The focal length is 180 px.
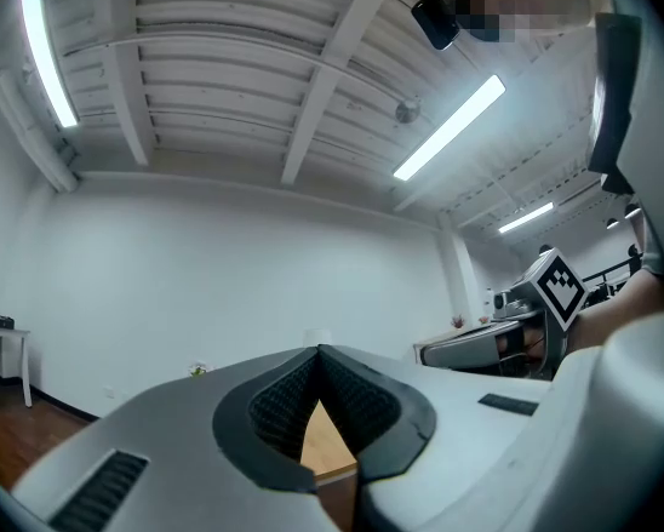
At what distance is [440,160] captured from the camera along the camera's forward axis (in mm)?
1874

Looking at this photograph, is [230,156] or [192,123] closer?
[192,123]

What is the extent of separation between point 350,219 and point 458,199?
220.6 cm

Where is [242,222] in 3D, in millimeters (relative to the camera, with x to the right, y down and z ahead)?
(-913, -441, 1720)

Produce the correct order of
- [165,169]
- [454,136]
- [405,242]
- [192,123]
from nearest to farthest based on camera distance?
[454,136] → [192,123] → [165,169] → [405,242]

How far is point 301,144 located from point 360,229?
1285 mm

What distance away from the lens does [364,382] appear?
0.235 feet

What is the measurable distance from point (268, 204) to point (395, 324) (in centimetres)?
207.4

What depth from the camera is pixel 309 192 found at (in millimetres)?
2031

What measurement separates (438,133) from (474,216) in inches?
96.24

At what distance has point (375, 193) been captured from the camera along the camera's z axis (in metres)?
2.53

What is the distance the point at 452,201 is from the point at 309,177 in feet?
8.59

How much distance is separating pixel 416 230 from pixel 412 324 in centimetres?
152.6

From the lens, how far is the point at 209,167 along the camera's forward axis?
1.56m

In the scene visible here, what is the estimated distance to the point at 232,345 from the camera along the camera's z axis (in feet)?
4.62

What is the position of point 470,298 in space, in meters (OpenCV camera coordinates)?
(2.338, 0.585, 2.706)

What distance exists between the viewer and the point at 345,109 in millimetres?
1373

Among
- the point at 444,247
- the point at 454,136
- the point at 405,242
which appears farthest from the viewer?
the point at 444,247

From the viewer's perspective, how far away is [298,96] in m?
1.21

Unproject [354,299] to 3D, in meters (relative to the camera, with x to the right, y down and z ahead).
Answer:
(0.251, 0.381, 2.036)

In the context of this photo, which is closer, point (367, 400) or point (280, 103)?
point (367, 400)

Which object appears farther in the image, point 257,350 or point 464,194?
point 464,194

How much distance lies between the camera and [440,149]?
1.22 meters
